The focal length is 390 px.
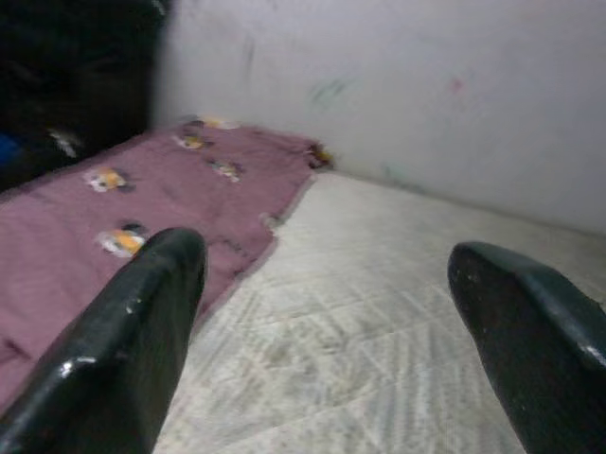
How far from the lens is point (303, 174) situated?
1320mm

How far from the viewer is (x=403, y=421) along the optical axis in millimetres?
556

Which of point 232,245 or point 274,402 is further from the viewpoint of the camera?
point 232,245

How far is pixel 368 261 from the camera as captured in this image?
36.57 inches

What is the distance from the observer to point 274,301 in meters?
0.747

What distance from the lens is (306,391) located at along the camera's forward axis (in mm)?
576

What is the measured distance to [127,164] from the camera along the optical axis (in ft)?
3.780

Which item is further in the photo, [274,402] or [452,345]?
[452,345]

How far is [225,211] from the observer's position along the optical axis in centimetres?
99.3

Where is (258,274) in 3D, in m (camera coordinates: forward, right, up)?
(0.812, -0.096, -0.103)

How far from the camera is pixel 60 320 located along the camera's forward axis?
0.592 meters

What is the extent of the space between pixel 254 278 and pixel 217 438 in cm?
34.8

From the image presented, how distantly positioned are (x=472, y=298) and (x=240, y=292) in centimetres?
69.2

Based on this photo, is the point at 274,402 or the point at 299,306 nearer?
the point at 274,402

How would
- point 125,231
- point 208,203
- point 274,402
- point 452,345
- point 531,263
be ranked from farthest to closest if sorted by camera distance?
point 208,203, point 125,231, point 452,345, point 274,402, point 531,263

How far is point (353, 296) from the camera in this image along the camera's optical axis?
0.798 meters

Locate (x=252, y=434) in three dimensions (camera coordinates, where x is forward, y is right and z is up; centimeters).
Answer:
(50.4, -6.7, -27.4)

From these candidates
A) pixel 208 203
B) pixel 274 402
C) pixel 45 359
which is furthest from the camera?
pixel 208 203

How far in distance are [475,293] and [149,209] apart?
96.1cm

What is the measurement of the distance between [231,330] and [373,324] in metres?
0.266

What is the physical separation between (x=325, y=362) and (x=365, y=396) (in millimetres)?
83

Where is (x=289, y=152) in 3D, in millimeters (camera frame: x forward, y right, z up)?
(1392, -52, 265)

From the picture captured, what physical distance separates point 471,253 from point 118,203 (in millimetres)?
999
